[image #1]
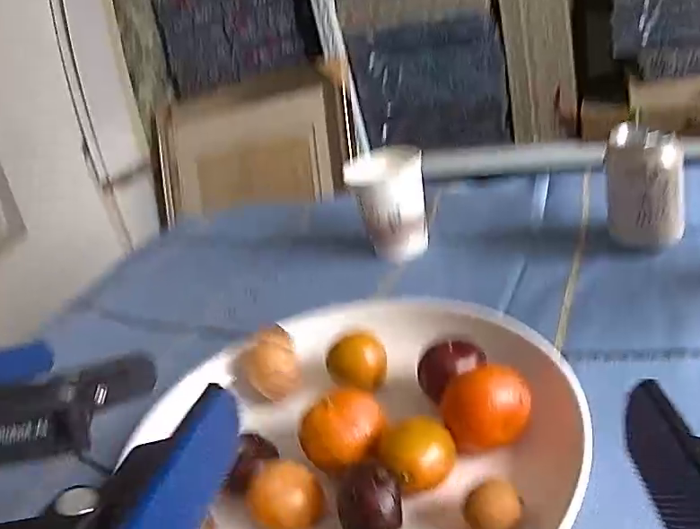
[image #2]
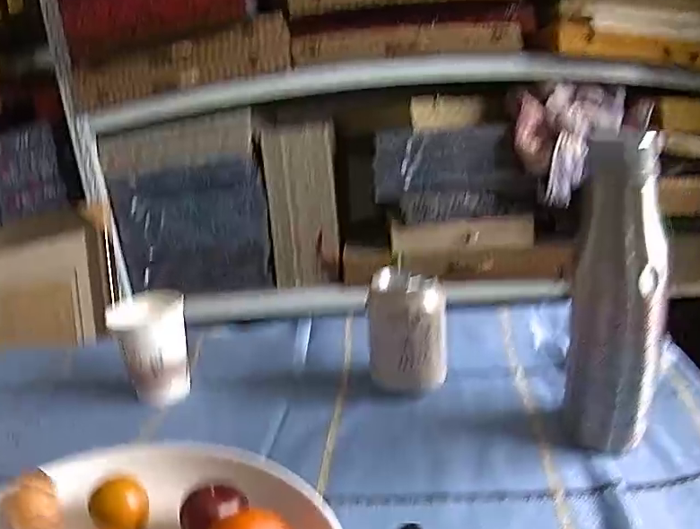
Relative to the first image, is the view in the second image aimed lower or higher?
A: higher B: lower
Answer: A: higher
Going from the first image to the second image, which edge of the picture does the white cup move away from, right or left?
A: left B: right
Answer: B: right
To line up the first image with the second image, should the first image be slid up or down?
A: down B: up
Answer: A: down
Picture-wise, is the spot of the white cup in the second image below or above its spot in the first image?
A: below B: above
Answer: A: below
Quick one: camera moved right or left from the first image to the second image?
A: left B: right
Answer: B: right
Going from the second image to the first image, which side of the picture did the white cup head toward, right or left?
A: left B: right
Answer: B: right
